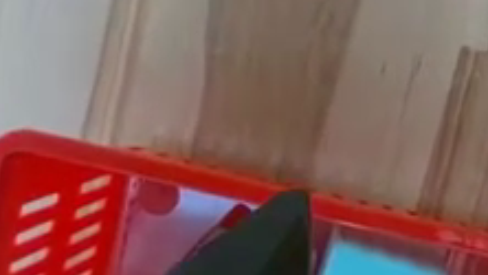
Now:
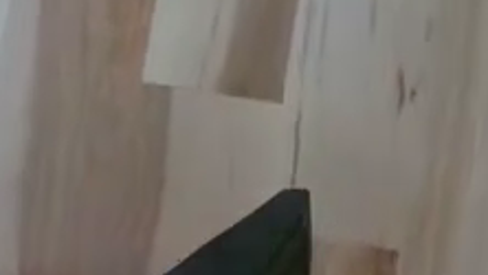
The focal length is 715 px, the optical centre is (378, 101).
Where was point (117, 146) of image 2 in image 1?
out of view
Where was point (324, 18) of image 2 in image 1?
out of view
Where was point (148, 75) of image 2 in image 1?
out of view
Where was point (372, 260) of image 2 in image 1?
out of view
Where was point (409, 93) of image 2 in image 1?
out of view
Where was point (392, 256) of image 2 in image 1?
out of view
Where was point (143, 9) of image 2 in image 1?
out of view
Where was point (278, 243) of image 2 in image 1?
on the gripper
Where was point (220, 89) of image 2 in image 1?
out of view
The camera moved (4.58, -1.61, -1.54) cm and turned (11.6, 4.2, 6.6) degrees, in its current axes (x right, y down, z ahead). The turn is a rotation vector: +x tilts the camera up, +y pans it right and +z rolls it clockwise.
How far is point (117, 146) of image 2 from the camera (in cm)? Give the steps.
In image 1: out of view, so can't triangulate
Depth by eye: about 21.9 cm
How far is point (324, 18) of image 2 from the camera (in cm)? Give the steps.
In image 1: out of view, so can't triangulate
Depth by eye: about 22.9 cm
